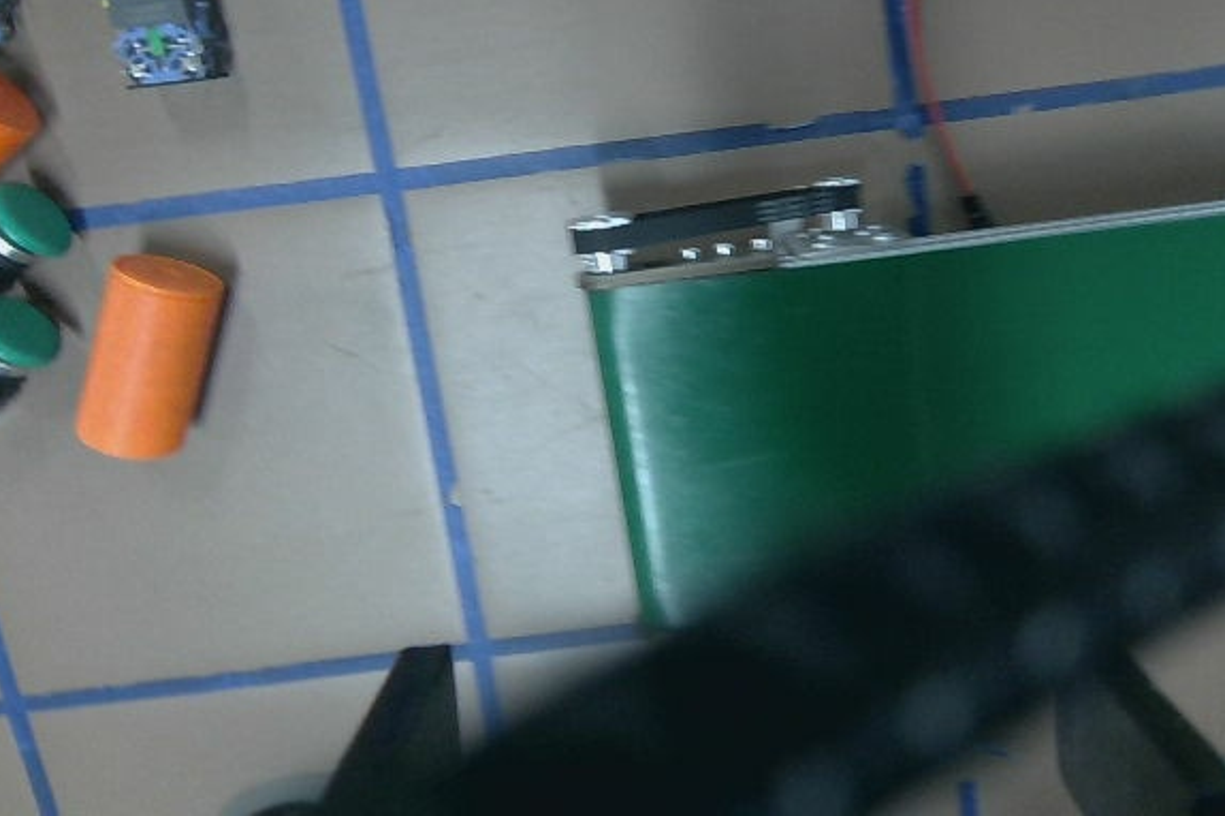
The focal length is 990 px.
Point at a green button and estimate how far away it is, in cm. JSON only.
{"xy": [33, 223], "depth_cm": 43.4}
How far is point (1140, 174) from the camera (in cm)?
45.6
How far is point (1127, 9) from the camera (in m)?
0.441
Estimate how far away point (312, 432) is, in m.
0.477
